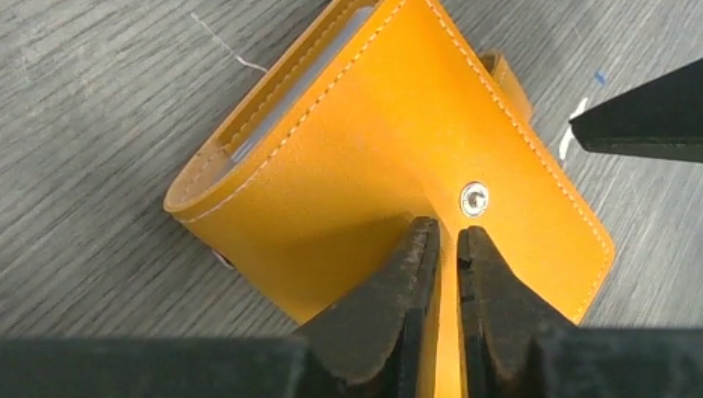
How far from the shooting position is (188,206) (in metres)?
0.126

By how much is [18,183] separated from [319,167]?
0.169 ft

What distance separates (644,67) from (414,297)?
213mm

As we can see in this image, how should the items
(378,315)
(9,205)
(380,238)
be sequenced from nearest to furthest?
(378,315) < (9,205) < (380,238)

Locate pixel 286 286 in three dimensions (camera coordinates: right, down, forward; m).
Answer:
(-0.012, 0.017, 0.136)

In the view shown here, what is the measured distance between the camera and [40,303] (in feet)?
0.411

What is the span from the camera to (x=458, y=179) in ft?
0.497

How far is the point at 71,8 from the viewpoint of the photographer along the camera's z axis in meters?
0.125

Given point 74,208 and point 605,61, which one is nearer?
point 74,208

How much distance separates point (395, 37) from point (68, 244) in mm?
74

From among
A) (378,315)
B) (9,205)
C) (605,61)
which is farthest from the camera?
(605,61)

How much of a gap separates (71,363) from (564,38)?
0.715ft

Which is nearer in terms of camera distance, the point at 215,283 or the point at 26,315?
the point at 26,315

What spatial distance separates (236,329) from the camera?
149mm

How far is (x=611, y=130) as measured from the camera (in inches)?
6.96

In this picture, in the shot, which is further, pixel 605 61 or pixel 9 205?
pixel 605 61

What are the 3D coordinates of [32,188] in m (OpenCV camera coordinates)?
(-0.055, -0.002, 0.123)

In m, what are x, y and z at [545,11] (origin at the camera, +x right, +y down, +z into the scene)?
(0.067, -0.065, 0.215)

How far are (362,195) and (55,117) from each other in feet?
0.190

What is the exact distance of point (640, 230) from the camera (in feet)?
0.865

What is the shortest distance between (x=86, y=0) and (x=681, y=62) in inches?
10.22

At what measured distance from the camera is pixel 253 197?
12.5 cm

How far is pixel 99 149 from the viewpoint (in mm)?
130
